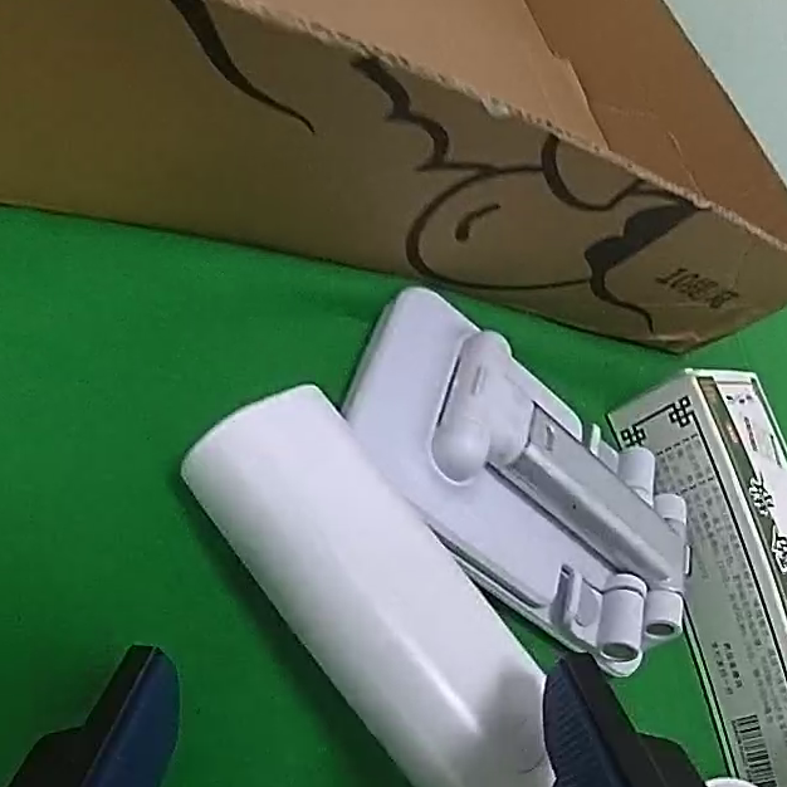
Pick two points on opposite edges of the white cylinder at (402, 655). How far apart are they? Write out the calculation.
True size ~ 3.0 cm
Edges: (347, 699), (480, 594)
Apparent size = sqrt((480 - 347)**2 + (699 - 594)**2) = 169 px
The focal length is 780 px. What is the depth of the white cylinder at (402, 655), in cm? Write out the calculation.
Depth = focal length * true size / apparent size = 780 * 3.0 / 169 = 13.8 cm
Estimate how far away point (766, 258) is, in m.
0.218
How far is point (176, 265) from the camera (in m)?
0.163
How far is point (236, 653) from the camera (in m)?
0.138
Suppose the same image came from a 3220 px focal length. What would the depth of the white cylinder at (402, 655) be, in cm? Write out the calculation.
Depth = focal length * true size / apparent size = 3220 * 3.0 / 169 = 57.2 cm
